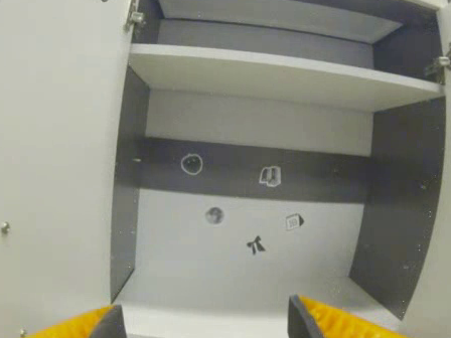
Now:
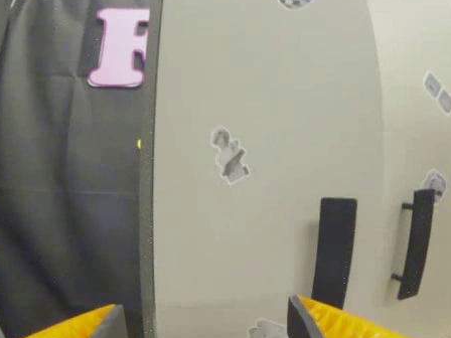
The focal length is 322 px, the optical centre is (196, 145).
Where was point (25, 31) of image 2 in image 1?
hidden
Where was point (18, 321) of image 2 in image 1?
out of view
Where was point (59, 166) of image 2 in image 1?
hidden
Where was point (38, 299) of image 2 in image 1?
out of view
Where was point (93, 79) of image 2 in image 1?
hidden
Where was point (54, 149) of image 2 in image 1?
hidden
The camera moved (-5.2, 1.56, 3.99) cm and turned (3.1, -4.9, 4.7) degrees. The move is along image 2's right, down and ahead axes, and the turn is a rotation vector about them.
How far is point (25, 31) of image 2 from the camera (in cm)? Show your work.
Match in image 1: hidden, so can't triangulate
Estimated depth ≈ 97.3 cm
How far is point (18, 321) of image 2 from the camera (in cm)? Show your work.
Match in image 1: out of view, so can't triangulate
Estimated depth ≈ 77.6 cm
